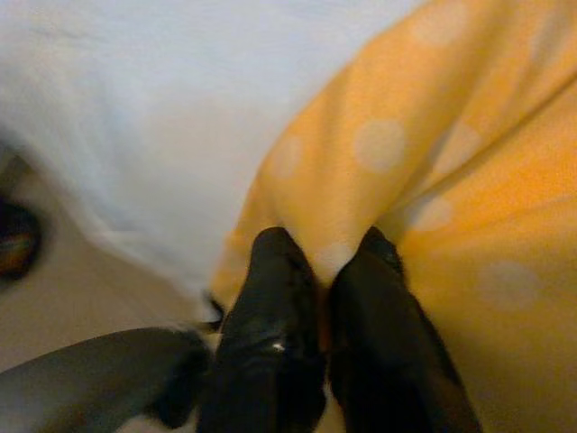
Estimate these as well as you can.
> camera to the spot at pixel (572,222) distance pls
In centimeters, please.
Close to 7.5 cm.
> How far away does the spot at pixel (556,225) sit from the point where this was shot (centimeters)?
That's 7.6 cm.
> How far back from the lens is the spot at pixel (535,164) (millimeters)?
About 78 mm from the camera.
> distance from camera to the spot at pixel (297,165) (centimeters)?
7.9 cm from the camera.
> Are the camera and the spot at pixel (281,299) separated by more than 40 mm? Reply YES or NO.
YES.
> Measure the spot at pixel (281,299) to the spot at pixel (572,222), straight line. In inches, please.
My estimate is 2.5 in.
